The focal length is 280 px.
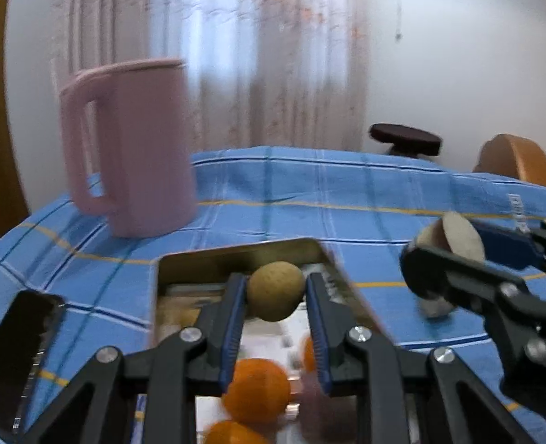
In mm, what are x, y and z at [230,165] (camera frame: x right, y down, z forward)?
(-67, -88, 433)

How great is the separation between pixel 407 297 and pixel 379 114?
8.203 ft

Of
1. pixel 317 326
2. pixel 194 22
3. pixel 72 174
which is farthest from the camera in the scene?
pixel 194 22

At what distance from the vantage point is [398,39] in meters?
1.932

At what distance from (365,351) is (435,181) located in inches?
16.56

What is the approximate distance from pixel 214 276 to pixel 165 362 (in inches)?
7.34

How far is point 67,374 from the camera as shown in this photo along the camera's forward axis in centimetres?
14.9

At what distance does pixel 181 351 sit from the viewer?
7.1 centimetres

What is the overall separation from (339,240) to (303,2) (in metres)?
1.581

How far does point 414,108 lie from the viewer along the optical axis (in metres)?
2.151

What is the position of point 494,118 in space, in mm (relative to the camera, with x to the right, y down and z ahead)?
(1949, -887, 1751)

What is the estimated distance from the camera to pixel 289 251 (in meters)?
0.259

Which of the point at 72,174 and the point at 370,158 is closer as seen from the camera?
the point at 72,174

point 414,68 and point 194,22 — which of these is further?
point 414,68

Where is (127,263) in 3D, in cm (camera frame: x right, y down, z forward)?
(-16.0, 4.7, 27.6)

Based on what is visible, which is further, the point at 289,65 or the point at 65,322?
the point at 289,65

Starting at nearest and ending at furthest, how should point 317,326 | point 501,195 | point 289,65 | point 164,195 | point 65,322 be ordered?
point 317,326, point 65,322, point 164,195, point 501,195, point 289,65

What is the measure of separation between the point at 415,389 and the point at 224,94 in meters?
1.252

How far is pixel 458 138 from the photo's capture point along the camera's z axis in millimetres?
2026

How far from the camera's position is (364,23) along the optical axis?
6.232 feet

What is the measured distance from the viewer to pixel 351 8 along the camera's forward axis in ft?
5.542

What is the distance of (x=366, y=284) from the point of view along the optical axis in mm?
263

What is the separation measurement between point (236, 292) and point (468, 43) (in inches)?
108.12
